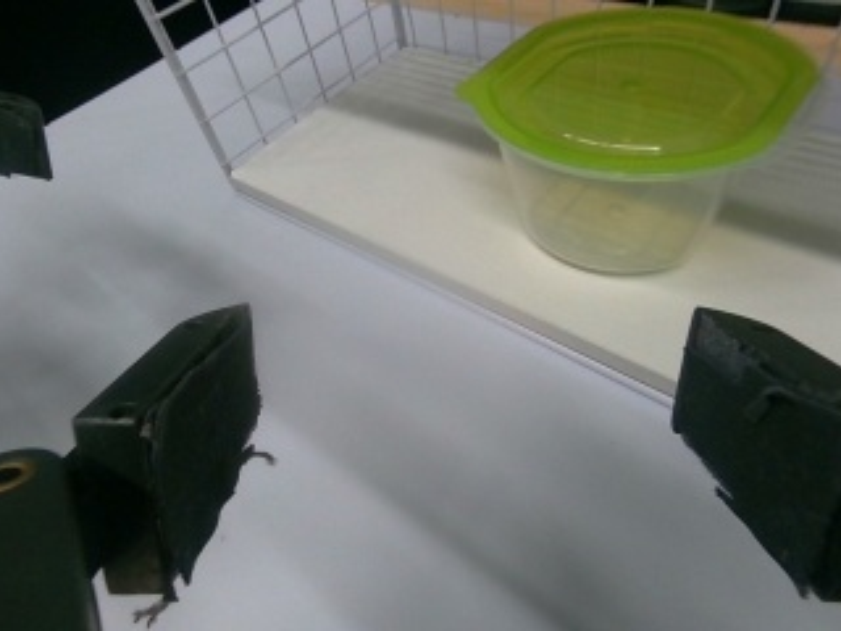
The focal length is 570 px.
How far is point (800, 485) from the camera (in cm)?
6.8
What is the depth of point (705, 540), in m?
0.166
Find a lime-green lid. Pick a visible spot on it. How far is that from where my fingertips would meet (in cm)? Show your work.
Where the fingertips would meet: pixel (454, 348), depth ≈ 11.2 cm
Lime-green lid: pixel (632, 93), depth ≈ 19.6 cm
Ahead = object depth - fingertip depth = 19.6 - 11.2 = 8.4 cm
Right of the fingertips ≈ 6.8 cm
Down from the fingertips ≈ -8.3 cm
Straight-line distance = √(ahead² + right² + down²) = √(8.4² + 6.8² + (-8.3)²) = 13.6 cm
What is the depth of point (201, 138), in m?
0.373
